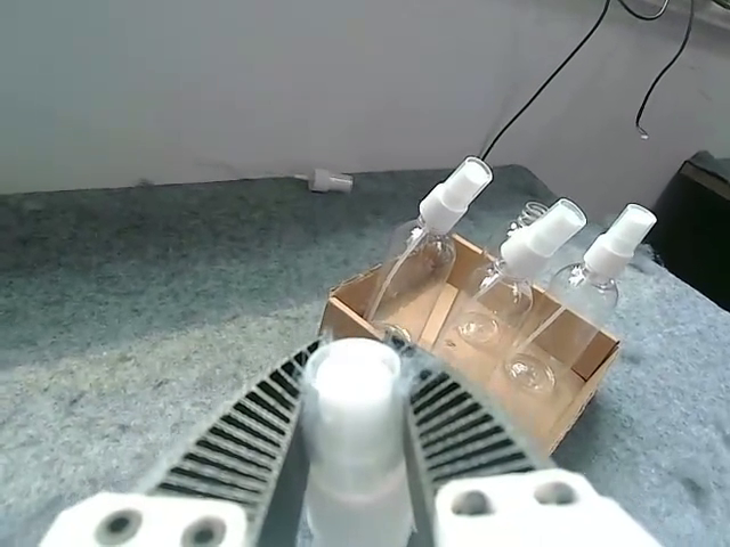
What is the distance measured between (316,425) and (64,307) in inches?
10.36

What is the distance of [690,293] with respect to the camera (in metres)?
0.546

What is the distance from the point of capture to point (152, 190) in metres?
0.427

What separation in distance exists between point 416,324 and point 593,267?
129mm

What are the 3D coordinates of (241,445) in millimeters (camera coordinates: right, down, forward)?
(-22, 31, 94)

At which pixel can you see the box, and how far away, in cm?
(570, 392), 36.8 cm

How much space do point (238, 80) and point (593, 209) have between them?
0.702 meters

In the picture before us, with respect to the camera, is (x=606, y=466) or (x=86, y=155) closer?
(x=606, y=466)

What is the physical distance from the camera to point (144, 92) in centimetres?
38.8

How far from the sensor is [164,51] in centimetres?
37.7

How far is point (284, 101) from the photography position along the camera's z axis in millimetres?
460

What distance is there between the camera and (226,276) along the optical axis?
369 mm

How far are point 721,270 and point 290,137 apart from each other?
90.5cm

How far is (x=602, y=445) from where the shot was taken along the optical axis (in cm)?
33.7

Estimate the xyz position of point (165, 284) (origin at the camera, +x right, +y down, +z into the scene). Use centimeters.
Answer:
(-13.3, 0.8, 34.6)

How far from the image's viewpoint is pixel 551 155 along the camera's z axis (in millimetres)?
742

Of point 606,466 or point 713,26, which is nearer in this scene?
point 606,466

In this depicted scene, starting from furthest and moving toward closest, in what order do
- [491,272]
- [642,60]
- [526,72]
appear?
[642,60], [526,72], [491,272]
